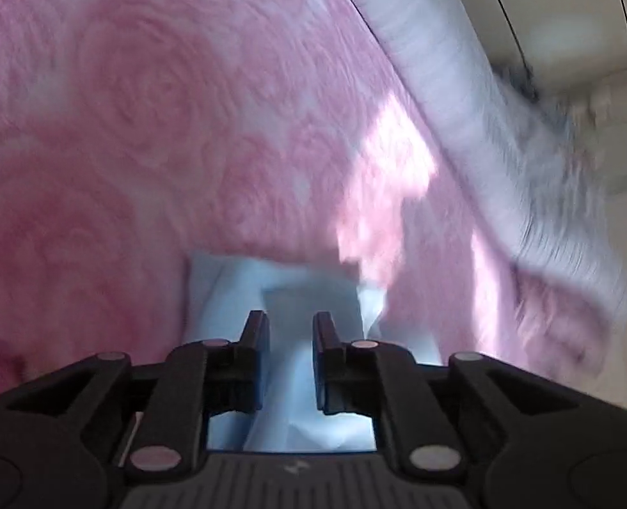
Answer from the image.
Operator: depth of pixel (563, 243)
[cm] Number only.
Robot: 97.9
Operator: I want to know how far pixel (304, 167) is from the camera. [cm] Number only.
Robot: 36.6
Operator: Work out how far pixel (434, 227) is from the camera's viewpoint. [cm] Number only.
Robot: 62.6
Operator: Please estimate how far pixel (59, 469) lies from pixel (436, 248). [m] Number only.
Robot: 0.599
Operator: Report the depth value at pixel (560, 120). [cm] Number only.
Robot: 173.0
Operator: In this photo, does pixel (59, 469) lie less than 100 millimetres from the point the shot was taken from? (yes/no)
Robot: yes
